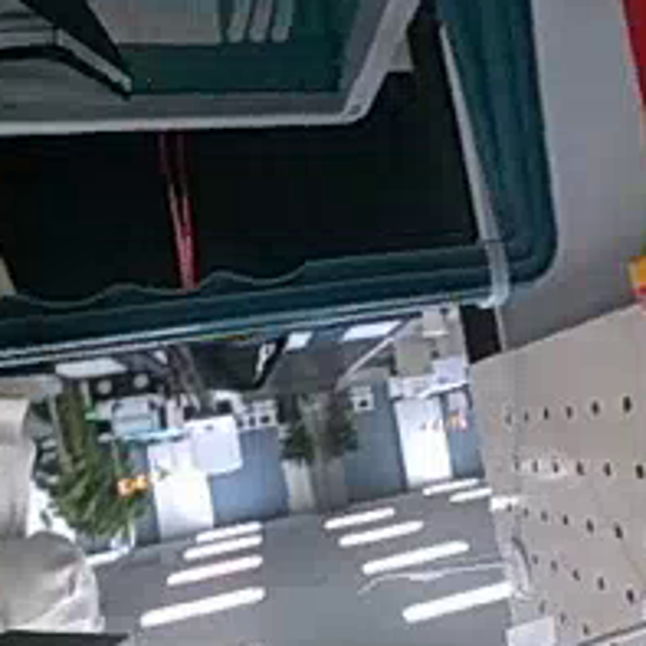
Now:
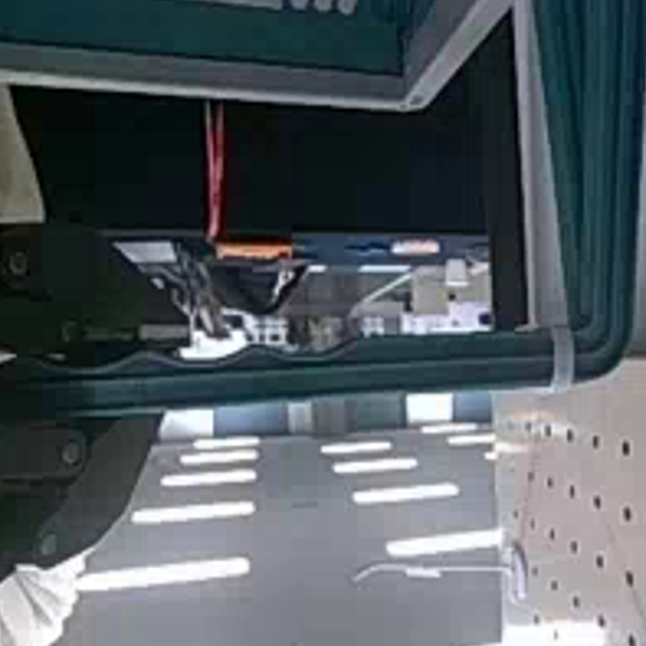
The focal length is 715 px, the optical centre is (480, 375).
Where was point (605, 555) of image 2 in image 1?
[593, 518]
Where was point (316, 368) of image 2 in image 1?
[278, 289]
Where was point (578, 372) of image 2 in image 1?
[514, 277]
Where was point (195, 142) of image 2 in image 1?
[161, 228]
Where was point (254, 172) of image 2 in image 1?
[222, 249]
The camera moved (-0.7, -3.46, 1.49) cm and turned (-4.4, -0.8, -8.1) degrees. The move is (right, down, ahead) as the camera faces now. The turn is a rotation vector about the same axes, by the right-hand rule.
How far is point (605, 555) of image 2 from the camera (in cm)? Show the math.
In image 1: (593, 518)
Lens distortion: small
Corrected for the turn = (593, 518) rotated by (4.4, 0.8, 8.1) degrees = (584, 477)
Disparity in y = 477 - 555 = -78 px
Pixels from centre = 477 - 375 = 102 px
Depth = (focal length * move down - pixels from centre * move ahead) / disparity = (715 * (-3.46) - 102 * 1.49) / (-78) = (-2473.9 - 151.98) / (-78) = -2625.88 / (-78) = 33.7 cm
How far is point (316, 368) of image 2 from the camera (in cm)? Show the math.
In image 1: (278, 289)
Lens distortion: small
Corrected for the turn = (278, 289) rotated by (4.4, 0.8, 8.1) degrees = (304, 206)
Disparity in y = 206 - 368 = -162 px
Pixels from centre = 206 - 375 = -169 px
Depth = (focal length * move down - pixels from centre * move ahead) / disparity = (715 * (-3.46) - (-169) * 1.49) / (-162) = (-2473.9 - (-251.81)) / (-162) = -2222.09 / (-162) = 13.7 cm
